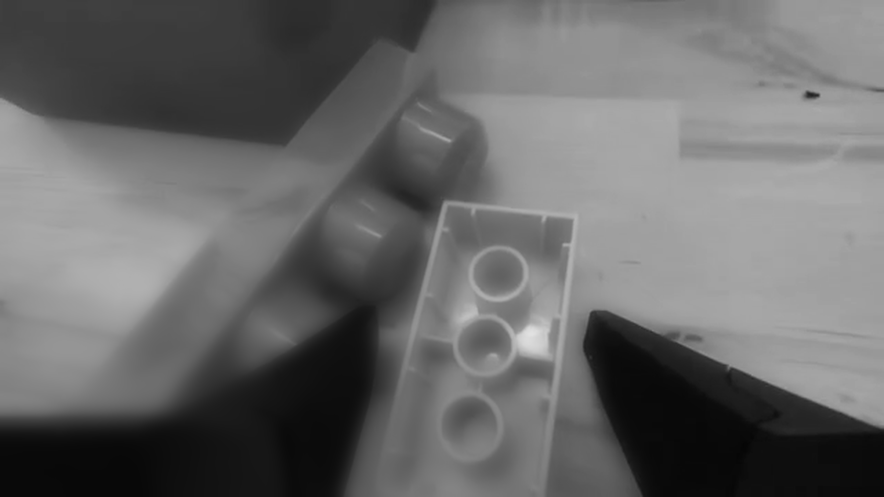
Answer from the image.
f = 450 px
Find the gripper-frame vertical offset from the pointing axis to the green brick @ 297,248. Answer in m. 0.022 m up
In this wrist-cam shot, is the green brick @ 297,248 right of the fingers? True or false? False
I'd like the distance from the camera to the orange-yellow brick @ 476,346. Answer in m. 0.098 m
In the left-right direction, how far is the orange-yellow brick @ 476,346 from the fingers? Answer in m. 0.003 m to the left
